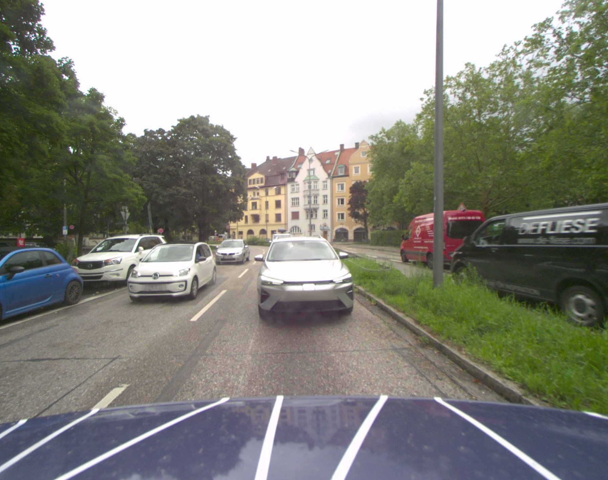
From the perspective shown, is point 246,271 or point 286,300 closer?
point 286,300

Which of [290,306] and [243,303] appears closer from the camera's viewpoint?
[290,306]

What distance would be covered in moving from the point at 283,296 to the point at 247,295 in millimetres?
4055

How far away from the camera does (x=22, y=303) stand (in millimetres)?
5632

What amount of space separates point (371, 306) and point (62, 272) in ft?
23.8

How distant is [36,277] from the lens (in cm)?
611

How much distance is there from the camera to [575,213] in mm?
50834

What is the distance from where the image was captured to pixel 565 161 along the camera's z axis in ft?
59.3

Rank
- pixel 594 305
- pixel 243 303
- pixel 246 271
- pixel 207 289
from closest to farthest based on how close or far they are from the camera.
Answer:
1. pixel 594 305
2. pixel 243 303
3. pixel 207 289
4. pixel 246 271

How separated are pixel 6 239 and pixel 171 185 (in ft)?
88.8

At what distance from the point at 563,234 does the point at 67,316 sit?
1002cm

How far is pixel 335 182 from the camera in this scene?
75.0m

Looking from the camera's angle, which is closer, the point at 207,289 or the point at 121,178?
the point at 207,289

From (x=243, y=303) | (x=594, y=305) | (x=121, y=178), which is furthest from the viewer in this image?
(x=121, y=178)

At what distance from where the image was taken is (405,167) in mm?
34807

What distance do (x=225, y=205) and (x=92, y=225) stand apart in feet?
63.7

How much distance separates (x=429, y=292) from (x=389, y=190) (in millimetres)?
31542

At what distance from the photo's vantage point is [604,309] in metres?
4.67

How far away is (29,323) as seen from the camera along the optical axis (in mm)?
6103

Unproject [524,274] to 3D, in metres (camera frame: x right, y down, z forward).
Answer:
(4.08, 0.65, 6.10)

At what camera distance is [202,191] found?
40156mm

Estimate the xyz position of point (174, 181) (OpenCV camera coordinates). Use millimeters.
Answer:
(-13986, -6299, 31989)

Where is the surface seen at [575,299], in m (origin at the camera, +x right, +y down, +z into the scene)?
(4.22, 0.94, 5.16)
